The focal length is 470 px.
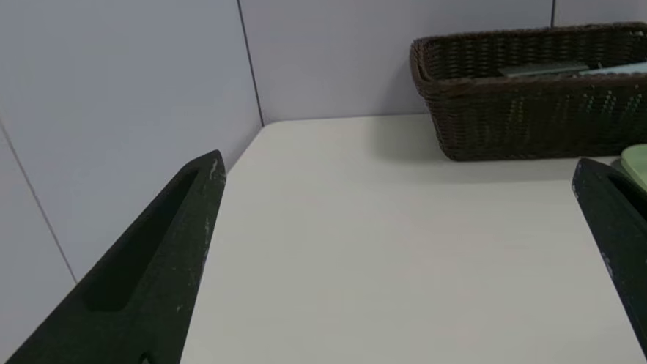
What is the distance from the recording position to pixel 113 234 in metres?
0.383

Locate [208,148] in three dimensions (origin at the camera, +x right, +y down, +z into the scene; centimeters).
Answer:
(-12.7, -3.8, 54.2)

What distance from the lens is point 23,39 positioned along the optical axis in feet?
0.987

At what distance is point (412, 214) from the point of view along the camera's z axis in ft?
1.413

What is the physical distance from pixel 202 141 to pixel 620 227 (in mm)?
479

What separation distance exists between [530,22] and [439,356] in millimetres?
471

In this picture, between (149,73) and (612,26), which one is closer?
(149,73)

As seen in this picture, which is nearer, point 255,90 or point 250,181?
point 250,181

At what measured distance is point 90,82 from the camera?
359 mm

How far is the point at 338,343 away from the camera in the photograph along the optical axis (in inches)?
12.04

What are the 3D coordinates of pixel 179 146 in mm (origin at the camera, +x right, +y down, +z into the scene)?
(-141, -36, 482)

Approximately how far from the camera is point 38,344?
0.233 ft

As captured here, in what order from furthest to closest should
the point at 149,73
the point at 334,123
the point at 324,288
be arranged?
the point at 334,123 → the point at 149,73 → the point at 324,288

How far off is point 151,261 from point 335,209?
37.4 cm

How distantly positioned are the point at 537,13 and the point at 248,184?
0.415 metres

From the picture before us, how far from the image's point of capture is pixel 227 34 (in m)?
0.596

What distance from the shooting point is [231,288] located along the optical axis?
1.226 ft

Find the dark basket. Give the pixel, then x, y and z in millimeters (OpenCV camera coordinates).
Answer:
(554,112), at (229, -69, 448)
